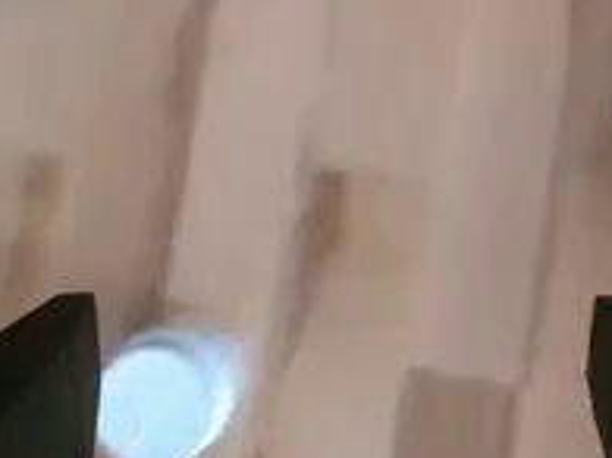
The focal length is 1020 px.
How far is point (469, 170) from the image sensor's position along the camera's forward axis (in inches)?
14.20

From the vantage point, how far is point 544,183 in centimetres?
36.0

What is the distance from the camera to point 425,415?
36.4 cm

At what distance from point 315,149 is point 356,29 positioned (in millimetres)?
45

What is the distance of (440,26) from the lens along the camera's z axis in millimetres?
360

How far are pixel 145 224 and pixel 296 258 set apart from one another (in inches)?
2.17

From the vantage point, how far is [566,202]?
0.360 m

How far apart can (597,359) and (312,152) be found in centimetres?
26.1

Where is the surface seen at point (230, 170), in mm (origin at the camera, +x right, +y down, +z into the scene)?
(-27, -21, 363)

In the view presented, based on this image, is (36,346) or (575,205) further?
(575,205)

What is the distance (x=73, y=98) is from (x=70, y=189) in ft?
0.108

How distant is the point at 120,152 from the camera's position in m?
0.364

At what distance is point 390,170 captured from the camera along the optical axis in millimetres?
362

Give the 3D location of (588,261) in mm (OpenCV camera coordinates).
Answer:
(98, 11, 361)

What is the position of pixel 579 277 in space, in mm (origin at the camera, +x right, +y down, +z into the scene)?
(95, 16, 361)

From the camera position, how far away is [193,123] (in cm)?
36.3

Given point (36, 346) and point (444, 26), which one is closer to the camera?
point (36, 346)

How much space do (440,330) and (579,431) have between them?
5.8 cm

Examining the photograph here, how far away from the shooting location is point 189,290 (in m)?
0.365

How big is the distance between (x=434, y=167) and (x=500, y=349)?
0.221 ft
